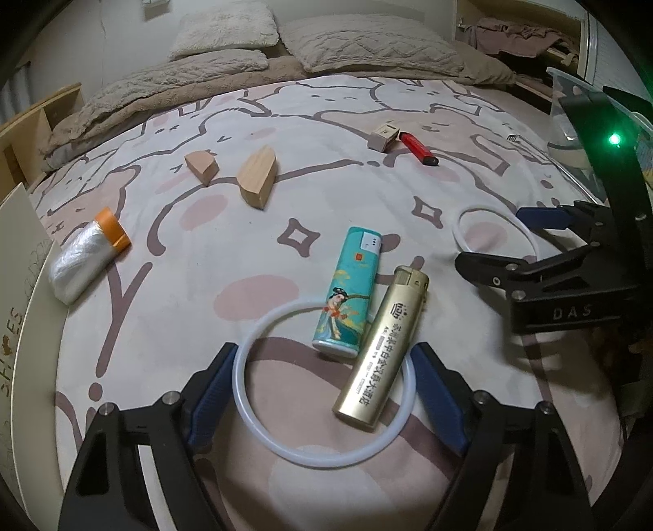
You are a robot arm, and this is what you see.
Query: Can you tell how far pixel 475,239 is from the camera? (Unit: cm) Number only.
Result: 15.2
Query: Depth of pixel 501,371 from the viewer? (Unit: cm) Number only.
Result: 9.6
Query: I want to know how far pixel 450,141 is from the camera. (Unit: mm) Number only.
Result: 271
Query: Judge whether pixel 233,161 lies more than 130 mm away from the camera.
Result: yes
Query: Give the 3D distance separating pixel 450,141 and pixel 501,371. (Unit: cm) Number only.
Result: 30.3
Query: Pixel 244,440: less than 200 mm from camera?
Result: yes
